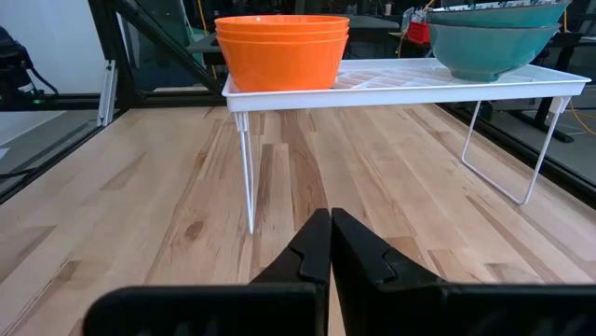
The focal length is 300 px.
Question: For this photo, is the surface at (494, 273) or the surface at (545, 106) closer to the camera?
Answer: The surface at (494, 273)

Question: Say the depth of the surface at (279, 162). In centimetres, please.
Answer: 47.0 cm

Question: the surface at (497, 248) vs the surface at (560, 171), which is further away
Answer: The surface at (560, 171)

Question: What depth does the camera see the surface at (15, 272) at? In centimetres, please.
Answer: 28.0 cm

Question: What is the distance between the camera and the surface at (274, 250)? In centimetres, please.
Answer: 30.6 cm

